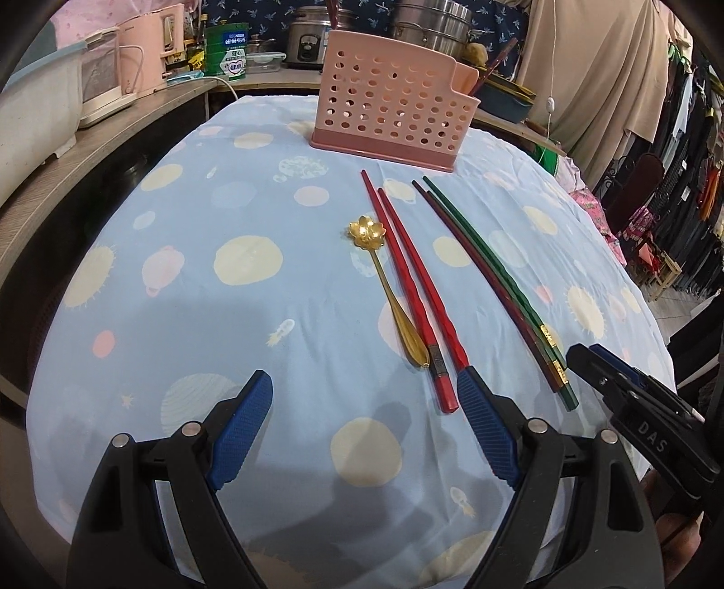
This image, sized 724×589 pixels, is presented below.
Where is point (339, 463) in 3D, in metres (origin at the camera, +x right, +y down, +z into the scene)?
(-0.011, 0.077, 0.111)

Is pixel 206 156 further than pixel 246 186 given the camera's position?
Yes

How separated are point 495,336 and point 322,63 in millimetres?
986

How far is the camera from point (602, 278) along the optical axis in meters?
0.255

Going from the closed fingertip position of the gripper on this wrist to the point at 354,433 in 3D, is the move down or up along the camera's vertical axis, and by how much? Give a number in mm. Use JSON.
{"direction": "down", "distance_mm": 32}

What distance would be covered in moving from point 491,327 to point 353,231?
0.390 ft

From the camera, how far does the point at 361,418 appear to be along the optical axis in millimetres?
126

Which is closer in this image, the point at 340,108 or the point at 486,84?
the point at 340,108

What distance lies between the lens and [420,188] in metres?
0.268

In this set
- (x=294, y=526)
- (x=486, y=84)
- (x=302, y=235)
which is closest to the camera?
(x=294, y=526)

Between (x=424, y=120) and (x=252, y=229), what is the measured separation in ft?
0.741

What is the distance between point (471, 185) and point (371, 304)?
9.04 inches

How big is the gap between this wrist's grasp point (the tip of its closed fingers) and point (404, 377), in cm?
2.8

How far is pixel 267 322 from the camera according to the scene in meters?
0.149

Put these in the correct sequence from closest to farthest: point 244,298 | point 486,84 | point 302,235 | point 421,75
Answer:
point 244,298 < point 302,235 < point 421,75 < point 486,84

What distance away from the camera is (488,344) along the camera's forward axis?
16.7 cm

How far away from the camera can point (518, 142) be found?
30.03 inches

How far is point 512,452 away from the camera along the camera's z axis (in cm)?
6.3

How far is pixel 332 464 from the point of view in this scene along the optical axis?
0.110 m

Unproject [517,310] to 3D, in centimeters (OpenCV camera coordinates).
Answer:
(11.6, 1.2, 18.5)

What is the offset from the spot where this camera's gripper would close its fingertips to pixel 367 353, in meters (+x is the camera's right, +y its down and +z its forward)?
(0.003, -0.003, 0.019)

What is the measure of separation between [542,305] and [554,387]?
0.247 ft

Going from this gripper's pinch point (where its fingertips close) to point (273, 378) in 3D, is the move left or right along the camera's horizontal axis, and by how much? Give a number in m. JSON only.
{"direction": "left", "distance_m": 0.044}

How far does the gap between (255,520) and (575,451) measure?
12.7cm

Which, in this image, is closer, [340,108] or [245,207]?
[245,207]

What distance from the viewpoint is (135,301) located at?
13.6cm

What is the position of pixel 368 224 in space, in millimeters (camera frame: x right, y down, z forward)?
(4, -51, 201)
